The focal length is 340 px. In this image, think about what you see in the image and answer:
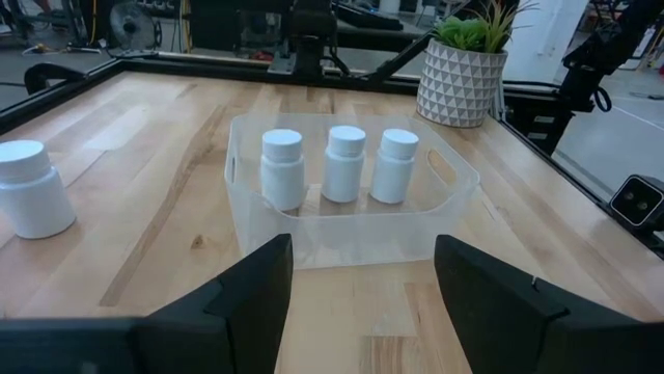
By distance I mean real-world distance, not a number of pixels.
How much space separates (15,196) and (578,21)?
123.34 inches

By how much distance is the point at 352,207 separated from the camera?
1.161ft

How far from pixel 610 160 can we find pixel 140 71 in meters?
2.862

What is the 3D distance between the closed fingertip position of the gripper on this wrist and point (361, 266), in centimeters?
17.2

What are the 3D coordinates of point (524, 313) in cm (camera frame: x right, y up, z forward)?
(3.6, -2.4, 6.4)

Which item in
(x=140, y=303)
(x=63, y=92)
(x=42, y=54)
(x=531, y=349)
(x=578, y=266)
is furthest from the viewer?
(x=42, y=54)

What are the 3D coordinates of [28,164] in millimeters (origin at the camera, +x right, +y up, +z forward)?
(-228, 19, 247)

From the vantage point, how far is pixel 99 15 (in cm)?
320.6

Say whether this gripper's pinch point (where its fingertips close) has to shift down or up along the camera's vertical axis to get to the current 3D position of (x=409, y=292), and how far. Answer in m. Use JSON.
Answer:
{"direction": "down", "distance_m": 0.061}

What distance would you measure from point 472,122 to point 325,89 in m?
0.283

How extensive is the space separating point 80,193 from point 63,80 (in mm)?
313

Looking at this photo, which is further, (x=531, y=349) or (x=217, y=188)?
(x=217, y=188)

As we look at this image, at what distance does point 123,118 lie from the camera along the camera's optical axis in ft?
1.541

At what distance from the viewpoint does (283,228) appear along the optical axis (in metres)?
0.238

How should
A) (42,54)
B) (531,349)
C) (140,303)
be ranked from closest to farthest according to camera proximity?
(531,349)
(140,303)
(42,54)

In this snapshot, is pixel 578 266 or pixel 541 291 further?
pixel 578 266

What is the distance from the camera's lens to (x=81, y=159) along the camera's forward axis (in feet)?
1.225

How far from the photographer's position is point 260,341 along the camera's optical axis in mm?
74

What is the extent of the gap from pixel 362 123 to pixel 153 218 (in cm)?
23.1

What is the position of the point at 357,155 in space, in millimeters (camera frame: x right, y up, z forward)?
(22, 34, 326)

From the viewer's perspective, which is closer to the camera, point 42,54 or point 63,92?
point 63,92

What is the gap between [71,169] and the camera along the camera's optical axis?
14.02 inches

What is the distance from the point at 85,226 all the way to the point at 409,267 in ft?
0.919

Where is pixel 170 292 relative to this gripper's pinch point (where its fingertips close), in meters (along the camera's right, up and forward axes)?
(-0.129, -0.055, 0.133)

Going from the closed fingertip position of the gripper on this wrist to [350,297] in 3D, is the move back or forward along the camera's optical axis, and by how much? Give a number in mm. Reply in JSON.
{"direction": "forward", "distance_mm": 142}

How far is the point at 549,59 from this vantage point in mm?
2536

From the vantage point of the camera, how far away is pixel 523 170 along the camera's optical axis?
0.462m
